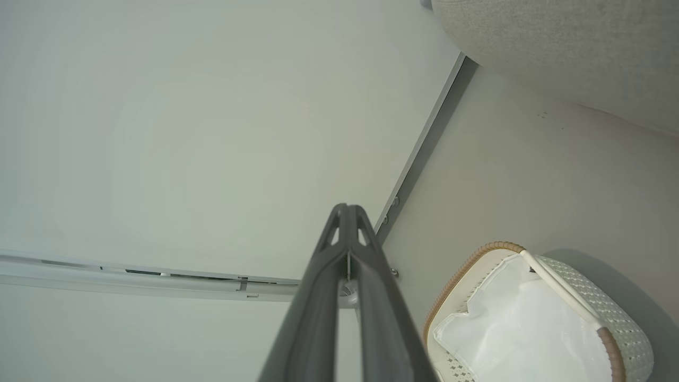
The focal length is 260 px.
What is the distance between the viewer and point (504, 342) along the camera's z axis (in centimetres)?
43.4

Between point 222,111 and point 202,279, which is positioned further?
point 202,279

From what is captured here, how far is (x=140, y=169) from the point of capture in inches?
26.50

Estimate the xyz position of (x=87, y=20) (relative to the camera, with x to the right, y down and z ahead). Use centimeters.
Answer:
(-50.8, -34.2, 49.3)

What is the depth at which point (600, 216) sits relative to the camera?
0.38 metres

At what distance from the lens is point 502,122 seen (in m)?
0.58

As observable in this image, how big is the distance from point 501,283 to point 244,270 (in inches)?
31.63

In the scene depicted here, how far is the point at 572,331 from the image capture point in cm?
34.1

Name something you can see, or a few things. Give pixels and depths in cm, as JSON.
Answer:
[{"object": "oval white perforated basket", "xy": [621, 313], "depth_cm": 30.5}]

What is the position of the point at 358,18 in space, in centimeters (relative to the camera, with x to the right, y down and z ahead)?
(4.5, -38.2, 57.5)

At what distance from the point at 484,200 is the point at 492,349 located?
0.986 feet

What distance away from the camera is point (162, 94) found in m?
0.59

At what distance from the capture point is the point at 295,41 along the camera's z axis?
1.908 feet

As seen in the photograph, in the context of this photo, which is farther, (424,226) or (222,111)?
(424,226)

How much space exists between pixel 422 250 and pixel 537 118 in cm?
44.0

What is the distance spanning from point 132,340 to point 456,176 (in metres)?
0.93

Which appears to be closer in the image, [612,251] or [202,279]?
[612,251]

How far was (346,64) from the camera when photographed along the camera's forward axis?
0.62 metres
